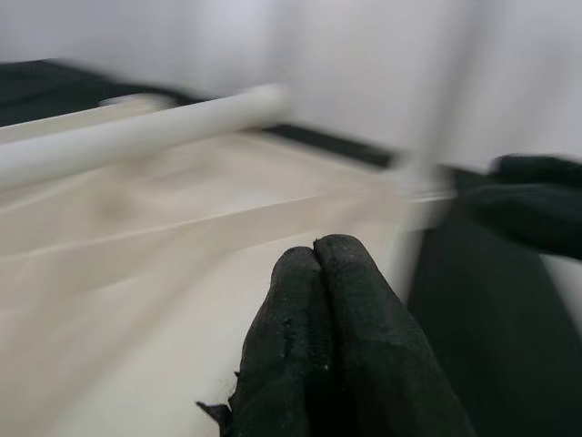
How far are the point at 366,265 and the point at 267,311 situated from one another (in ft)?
0.071

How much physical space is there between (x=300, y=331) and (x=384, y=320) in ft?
0.046

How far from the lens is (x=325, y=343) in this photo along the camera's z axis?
0.202ft

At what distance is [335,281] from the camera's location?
7.2 cm

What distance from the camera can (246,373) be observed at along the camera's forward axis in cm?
6.3

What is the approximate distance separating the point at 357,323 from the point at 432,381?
14 mm

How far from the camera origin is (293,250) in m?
0.091

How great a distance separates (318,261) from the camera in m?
0.083

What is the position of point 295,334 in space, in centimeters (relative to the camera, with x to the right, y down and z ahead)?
(0.0, 2.0, 6.3)

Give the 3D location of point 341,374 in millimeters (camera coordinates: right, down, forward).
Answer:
(8, 25, 60)

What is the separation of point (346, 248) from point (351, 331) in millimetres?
24

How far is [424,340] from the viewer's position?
6.1cm

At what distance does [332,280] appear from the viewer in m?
0.073

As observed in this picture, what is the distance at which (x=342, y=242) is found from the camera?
0.086m

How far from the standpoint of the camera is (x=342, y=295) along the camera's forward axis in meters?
0.068

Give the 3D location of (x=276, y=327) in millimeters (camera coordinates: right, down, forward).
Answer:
(-3, 19, 65)
